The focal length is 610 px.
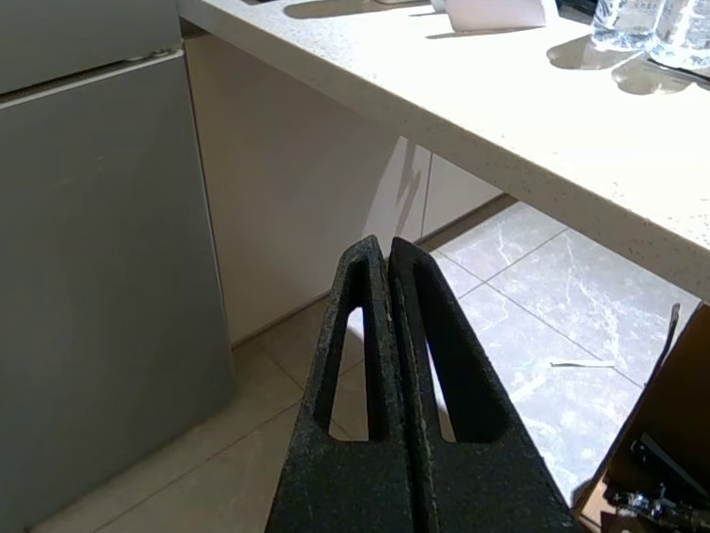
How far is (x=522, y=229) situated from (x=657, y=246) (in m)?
1.377

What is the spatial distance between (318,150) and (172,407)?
57.7 centimetres

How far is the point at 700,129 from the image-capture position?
1.821 feet

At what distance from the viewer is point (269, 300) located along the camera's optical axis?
134.2 cm

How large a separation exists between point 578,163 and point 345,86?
0.257 m

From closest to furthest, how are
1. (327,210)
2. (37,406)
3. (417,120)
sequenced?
(417,120) < (37,406) < (327,210)

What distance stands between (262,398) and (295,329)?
204 mm

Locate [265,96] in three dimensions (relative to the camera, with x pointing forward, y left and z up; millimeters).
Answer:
(1032, 151, 289)

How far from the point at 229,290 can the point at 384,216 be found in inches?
17.12

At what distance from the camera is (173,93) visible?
0.825 meters

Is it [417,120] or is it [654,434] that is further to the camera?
[654,434]

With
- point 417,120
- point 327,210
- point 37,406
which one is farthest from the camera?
point 327,210

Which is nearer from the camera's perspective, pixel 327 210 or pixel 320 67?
pixel 320 67

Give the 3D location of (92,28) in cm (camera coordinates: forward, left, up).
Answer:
(71.0, 31.0, 28.1)

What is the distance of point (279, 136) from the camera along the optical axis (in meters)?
1.103

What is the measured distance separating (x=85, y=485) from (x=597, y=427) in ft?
3.449

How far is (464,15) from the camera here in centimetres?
71.0

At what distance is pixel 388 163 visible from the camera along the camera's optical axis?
1.366 m

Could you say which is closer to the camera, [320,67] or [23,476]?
[320,67]

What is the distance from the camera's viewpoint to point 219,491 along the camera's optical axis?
117.2 cm

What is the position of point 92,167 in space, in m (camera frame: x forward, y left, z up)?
(0.801, 0.350, 0.132)

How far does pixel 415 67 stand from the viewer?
0.640 metres

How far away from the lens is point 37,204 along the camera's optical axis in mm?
775
